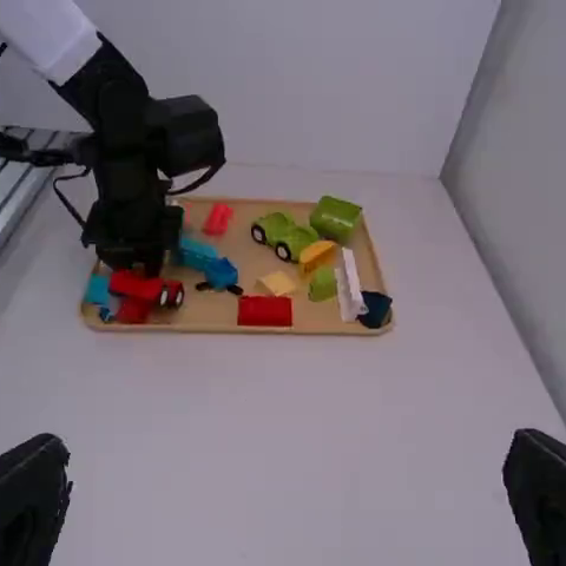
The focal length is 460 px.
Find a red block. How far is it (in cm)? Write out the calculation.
Position in the image: (256, 311)
Opposite edges: (238, 311), (291, 311)
Size in pixels = 291 - 238 = 53 px
Actual size ≈ 6.3 cm
Distance from the camera = focal length · actual size / size in pixels = 460 · 6.3 / 53 = 54.7 cm
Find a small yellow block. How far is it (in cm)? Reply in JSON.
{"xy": [277, 283], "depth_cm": 58.7}
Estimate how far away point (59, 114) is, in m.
0.77
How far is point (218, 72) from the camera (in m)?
0.73
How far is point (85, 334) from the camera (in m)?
0.53
